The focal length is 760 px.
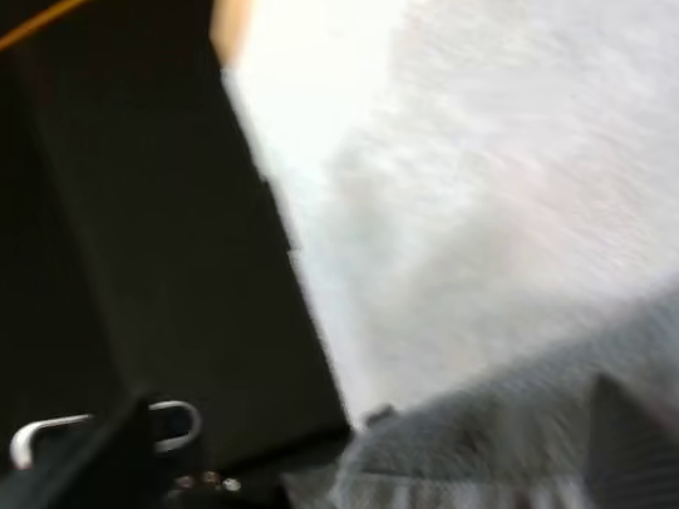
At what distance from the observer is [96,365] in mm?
1177

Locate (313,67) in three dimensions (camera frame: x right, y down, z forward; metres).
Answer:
(-0.018, -0.131, 0.537)

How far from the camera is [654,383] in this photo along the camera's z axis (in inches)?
10.92

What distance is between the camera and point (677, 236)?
25.7 centimetres

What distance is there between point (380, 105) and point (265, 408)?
2.431ft

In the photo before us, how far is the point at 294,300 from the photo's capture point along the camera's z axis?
107.8cm

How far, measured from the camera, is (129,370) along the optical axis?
1.08m

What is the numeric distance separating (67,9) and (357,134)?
2.180ft

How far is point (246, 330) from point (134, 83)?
1.203ft

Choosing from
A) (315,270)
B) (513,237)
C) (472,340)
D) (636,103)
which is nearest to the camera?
(636,103)

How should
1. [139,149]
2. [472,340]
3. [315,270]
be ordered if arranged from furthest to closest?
[139,149], [315,270], [472,340]

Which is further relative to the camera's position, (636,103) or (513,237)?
(513,237)

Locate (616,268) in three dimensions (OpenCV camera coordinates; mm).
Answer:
(105, 5, 291)

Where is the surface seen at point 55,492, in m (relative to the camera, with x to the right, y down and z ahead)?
(-0.030, 0.025, 0.080)

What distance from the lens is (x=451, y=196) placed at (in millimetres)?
398

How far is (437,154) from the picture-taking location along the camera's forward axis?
400 millimetres

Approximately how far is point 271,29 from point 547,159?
34.6 centimetres

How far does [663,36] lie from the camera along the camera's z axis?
9.41 inches

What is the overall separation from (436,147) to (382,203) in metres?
0.10

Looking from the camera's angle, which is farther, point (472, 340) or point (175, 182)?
point (175, 182)

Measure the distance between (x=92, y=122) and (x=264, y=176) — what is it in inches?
15.18

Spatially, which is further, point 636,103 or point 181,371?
point 181,371

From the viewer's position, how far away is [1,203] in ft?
3.61
